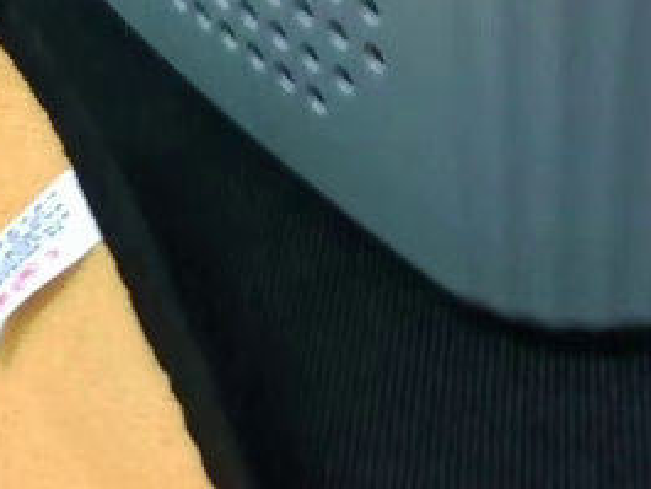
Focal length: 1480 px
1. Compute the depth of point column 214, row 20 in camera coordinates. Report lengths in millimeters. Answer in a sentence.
The z-distance from the camera to point column 214, row 20 is 325 mm.
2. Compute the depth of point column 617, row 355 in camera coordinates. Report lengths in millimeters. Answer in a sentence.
The z-distance from the camera to point column 617, row 355 is 293 mm.
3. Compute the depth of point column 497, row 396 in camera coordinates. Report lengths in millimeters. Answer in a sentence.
The z-distance from the camera to point column 497, row 396 is 287 mm.
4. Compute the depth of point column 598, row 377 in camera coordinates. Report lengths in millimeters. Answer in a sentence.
The z-distance from the camera to point column 598, row 377 is 289 mm.
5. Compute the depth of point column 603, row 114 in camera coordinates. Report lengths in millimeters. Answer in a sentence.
The z-distance from the camera to point column 603, row 114 is 252 mm.
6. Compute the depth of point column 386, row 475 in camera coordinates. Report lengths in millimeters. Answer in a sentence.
The z-distance from the camera to point column 386, row 475 is 274 mm.
